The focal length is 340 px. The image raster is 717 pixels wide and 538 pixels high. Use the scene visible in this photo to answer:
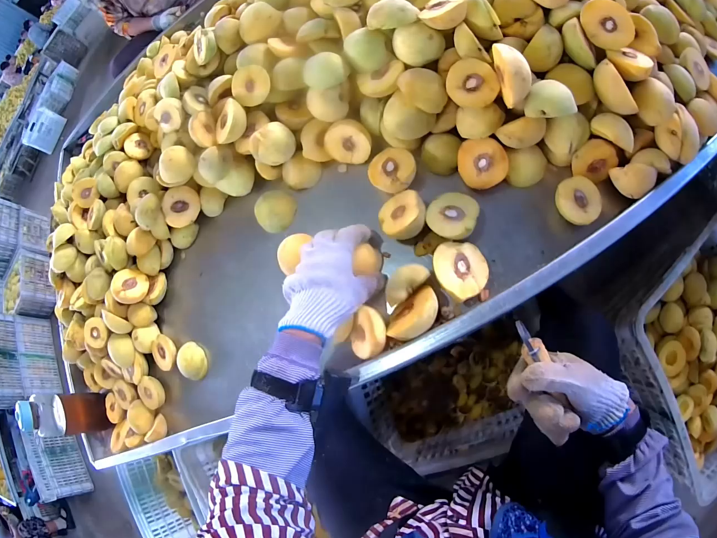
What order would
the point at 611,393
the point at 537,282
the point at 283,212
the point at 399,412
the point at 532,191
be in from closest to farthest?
the point at 611,393 → the point at 537,282 → the point at 532,191 → the point at 283,212 → the point at 399,412

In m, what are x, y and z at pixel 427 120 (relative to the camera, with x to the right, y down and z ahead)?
(0.091, -0.191, 0.410)

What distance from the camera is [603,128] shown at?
0.306 m

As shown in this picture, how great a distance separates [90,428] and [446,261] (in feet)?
2.820

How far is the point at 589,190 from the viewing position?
348 millimetres

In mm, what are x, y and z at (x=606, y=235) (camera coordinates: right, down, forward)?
(293, -37, 326)

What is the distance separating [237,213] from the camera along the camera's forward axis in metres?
0.558

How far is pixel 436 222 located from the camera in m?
0.404

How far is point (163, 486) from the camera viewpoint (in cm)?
83.8

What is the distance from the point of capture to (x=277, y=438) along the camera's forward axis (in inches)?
11.50

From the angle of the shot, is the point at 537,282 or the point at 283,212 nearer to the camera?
the point at 537,282

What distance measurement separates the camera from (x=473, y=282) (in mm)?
379

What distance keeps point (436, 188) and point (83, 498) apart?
2.344 metres

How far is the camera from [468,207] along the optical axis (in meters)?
0.404

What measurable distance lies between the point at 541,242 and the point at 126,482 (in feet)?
4.063

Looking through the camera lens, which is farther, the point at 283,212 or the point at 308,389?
the point at 283,212

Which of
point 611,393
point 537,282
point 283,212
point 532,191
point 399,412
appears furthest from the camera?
point 399,412

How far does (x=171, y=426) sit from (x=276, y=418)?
1.350 feet

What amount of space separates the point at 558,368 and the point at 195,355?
51.8 cm

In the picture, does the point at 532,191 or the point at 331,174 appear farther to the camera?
the point at 331,174

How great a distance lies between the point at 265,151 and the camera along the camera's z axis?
18.03 inches

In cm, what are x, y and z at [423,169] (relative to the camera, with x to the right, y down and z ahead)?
(9.4, -14.1, 47.2)

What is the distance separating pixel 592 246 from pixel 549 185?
0.114 metres
